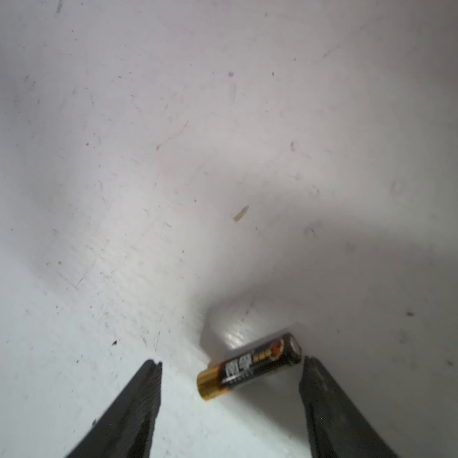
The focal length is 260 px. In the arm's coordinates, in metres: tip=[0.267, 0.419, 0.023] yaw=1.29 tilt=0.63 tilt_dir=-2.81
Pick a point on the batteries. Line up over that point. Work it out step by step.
Batteries: at (249, 366)
Spot straight below the gripper: (237, 361)
Offset right in the image: about 0.005 m
Offset up in the image: about -0.001 m
Image right, in the arm's axes = (cos(yaw), sin(yaw)) = (cos(1.29), sin(1.29)) = (0.277, 0.961)
Image up, in the arm's axes = (-sin(yaw), cos(yaw)) = (-0.961, 0.277)
Move = offset right * image right + offset up * image up = 0.005 * (0.277, 0.961) + (-0.001) * (-0.961, 0.277) = (0.002, 0.005) m
New position = tip + move = (0.267, 0.419) + (0.002, 0.005) = (0.269, 0.424) m
Length of the move = sqrt(0.002^2 + 0.005^2) = 0.005 m
Lined up to begin with (within 0.02 m)? 0.005 < 0.02, so yes
